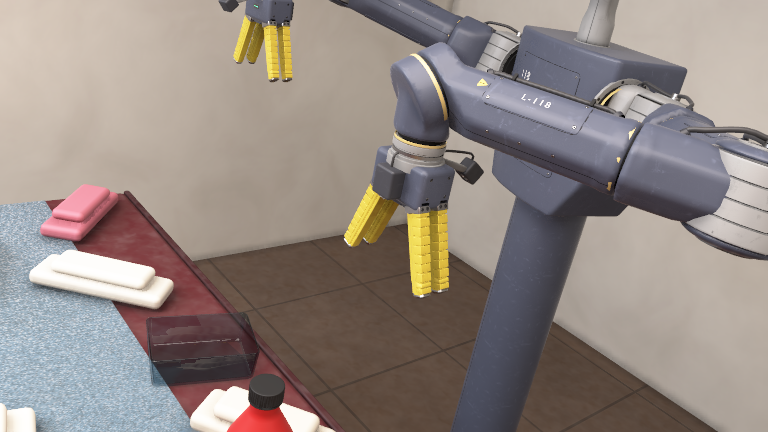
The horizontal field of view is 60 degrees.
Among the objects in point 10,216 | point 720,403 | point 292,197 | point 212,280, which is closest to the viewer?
point 10,216

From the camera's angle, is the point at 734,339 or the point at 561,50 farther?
the point at 734,339

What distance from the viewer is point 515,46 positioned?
135.1 cm

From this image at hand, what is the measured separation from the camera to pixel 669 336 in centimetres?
259.9

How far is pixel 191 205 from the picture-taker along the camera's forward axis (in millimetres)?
2824

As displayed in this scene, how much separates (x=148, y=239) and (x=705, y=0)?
202.9 cm

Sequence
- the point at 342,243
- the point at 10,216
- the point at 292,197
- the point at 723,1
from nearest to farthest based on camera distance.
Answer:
the point at 10,216, the point at 723,1, the point at 292,197, the point at 342,243

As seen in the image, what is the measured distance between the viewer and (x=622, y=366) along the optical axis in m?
2.779

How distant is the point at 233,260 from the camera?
301.7 centimetres

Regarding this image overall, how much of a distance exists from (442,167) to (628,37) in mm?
2106

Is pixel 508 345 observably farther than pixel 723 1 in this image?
No

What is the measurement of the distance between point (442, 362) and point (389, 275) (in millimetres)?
665

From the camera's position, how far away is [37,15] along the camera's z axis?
85.15 inches

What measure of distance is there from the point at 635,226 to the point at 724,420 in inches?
31.06

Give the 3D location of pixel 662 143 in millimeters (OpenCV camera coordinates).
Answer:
(262, -68, 623)

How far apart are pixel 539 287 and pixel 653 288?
1473 millimetres

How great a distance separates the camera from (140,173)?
2618 mm

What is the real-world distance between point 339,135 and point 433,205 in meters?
2.431

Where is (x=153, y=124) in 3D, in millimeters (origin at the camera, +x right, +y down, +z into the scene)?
(-893, -355, 2566)

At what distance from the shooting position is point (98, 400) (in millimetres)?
1047

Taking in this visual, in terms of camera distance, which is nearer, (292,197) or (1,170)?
(1,170)

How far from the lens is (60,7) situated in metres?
2.194

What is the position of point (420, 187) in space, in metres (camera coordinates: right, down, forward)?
(0.042, -0.032, 0.755)
